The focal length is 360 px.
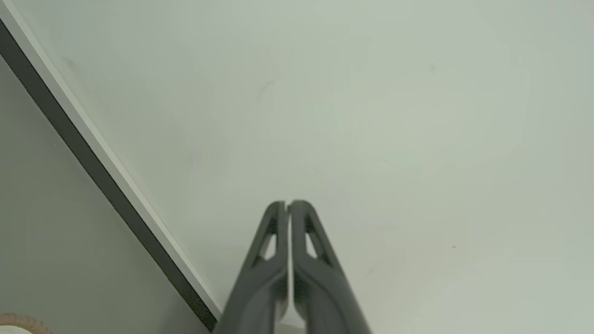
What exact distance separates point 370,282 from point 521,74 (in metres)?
0.475

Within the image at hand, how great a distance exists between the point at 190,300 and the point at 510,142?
28.86 inches

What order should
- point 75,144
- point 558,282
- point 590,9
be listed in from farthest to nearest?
1. point 558,282
2. point 75,144
3. point 590,9

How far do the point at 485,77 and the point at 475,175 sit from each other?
0.552ft

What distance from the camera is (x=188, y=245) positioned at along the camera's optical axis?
29.43 inches

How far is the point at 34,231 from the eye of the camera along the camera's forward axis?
20.39 inches

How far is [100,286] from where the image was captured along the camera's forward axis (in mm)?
609

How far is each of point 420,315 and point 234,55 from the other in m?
0.680

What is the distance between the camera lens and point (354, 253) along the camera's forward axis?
0.719m

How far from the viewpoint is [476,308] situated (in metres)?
0.778

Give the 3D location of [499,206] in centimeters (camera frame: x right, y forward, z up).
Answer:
(35.4, 64.0, -7.0)

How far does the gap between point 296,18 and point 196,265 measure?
21.55 inches

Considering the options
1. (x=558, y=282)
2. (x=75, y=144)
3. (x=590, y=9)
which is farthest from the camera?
(x=558, y=282)

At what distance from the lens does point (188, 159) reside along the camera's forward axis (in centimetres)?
63.3

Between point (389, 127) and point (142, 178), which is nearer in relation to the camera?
point (389, 127)

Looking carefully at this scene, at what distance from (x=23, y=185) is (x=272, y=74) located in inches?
16.43

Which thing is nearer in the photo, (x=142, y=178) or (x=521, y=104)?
(x=521, y=104)

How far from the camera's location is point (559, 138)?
22.31 inches

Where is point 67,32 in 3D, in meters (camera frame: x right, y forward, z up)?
(-0.350, 0.531, 0.206)

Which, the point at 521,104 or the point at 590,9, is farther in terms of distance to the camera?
the point at 521,104

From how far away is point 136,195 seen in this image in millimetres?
671

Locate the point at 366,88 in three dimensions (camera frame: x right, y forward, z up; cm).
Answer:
(10.2, 54.5, 11.8)

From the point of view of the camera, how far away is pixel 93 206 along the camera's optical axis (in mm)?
641
